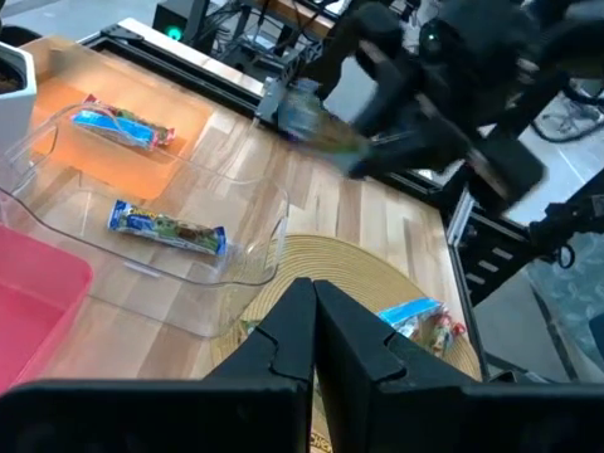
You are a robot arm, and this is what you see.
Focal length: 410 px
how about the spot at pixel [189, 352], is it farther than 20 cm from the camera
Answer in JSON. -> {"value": true}
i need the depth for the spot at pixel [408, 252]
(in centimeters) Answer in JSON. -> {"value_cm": 70.3}
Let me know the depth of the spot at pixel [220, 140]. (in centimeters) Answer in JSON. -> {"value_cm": 70.0}
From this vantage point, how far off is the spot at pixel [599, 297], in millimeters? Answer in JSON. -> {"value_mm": 2305}
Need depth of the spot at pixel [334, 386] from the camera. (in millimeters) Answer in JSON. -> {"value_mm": 81}
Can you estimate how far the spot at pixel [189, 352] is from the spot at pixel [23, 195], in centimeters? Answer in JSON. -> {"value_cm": 25.1}
